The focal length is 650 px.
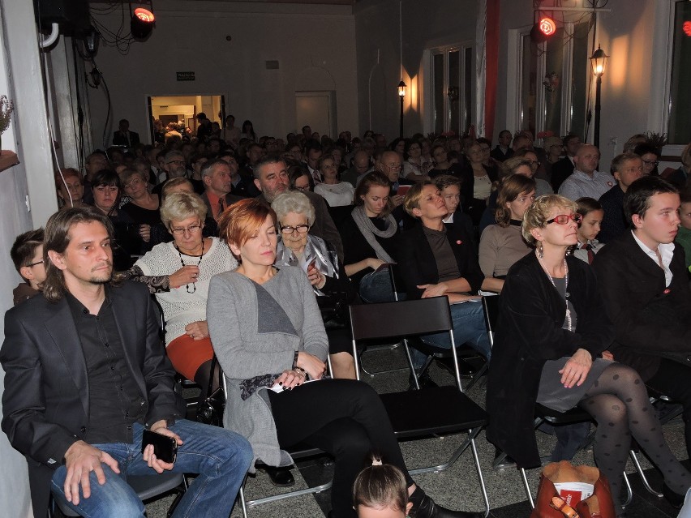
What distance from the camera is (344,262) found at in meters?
4.70

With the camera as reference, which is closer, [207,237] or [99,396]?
[99,396]

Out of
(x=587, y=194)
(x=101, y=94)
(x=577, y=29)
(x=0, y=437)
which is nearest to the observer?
(x=0, y=437)

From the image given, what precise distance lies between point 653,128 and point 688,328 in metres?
6.93

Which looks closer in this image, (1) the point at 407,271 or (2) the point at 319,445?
(2) the point at 319,445

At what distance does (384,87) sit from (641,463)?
15.0m

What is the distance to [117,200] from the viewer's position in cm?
487

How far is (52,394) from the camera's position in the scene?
89.7 inches

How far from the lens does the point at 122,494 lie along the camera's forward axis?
2.13m

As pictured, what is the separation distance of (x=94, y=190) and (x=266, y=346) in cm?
269

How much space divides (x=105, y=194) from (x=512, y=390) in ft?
10.8

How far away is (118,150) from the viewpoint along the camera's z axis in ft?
35.9

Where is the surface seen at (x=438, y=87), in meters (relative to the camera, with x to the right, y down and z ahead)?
(2.15, -3.98, 15.10)

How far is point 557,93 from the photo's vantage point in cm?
1138

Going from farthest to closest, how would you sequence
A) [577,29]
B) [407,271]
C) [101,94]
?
1. [101,94]
2. [577,29]
3. [407,271]

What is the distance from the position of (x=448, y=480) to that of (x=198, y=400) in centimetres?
142

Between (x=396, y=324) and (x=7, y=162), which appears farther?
(x=396, y=324)

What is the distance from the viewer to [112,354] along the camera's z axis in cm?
240

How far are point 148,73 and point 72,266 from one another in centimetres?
1592

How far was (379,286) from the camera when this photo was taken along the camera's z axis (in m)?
4.53

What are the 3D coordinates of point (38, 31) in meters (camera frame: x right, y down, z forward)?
(-1.76, -1.31, 3.74)

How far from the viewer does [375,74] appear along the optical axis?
1761 cm

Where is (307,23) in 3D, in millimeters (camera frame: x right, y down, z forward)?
(-1042, -6498, 18031)
